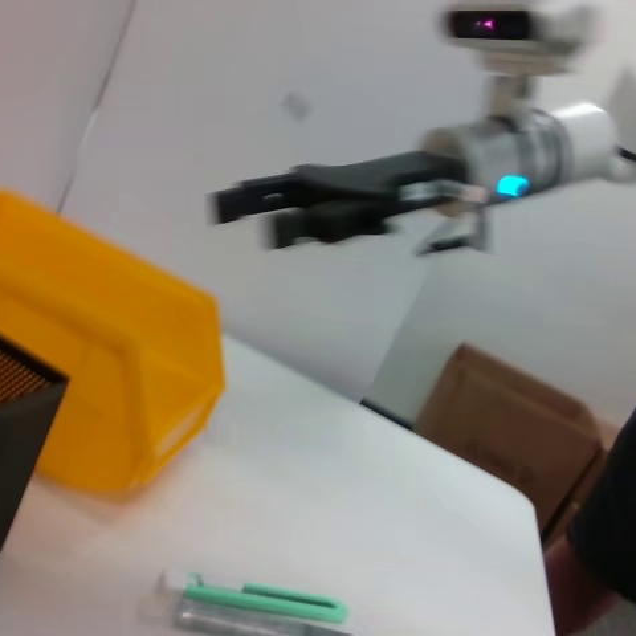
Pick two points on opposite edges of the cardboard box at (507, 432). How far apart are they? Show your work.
Actual span ≈ 50.0 cm
Opposite edges: (435, 388), (579, 477)
Apparent span = √((579 - 435)² + (477 - 388)²) = 169 px
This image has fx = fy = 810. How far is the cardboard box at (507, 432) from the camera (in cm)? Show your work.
Distance = focal length × actual span / apparent span = 810 × 50.0 / 169 = 239.6 cm
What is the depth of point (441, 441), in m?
2.535
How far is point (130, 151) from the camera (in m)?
0.869
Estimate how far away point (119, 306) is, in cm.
58.8
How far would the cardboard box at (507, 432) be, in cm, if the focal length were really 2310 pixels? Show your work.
Distance = focal length × actual span / apparent span = 2310 × 50.0 / 169 = 683.4 cm
